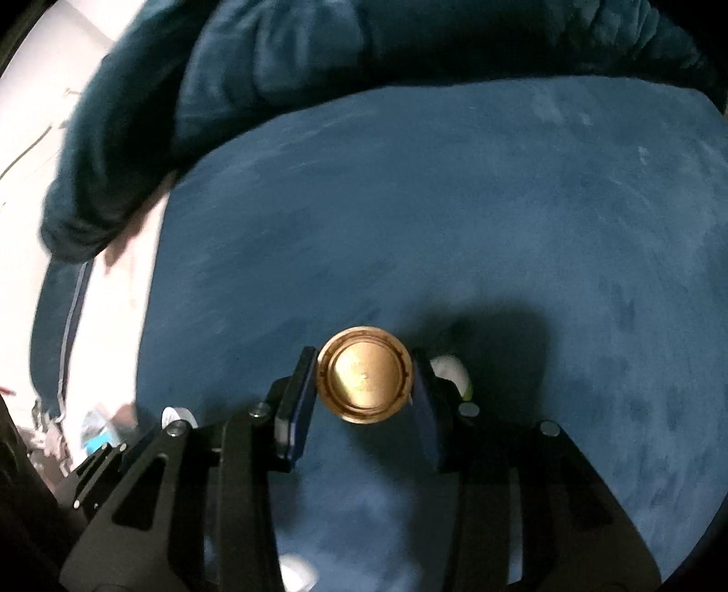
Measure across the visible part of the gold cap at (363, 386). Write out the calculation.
Actual span ≈ 4.2 cm
Opposite edges: (360, 423), (369, 326)
Span in the image = √((369 - 360)² + (423 - 326)²) = 97 px
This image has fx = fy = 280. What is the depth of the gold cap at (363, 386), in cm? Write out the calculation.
Distance = focal length × actual span / span in the image = 280 × 4.2 / 97 = 12.1 cm
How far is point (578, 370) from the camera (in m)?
0.13
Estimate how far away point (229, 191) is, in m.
0.32
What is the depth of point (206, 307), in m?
0.27
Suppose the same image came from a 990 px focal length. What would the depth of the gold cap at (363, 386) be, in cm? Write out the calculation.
Distance = focal length × actual span / span in the image = 990 × 4.2 / 97 = 42.9 cm
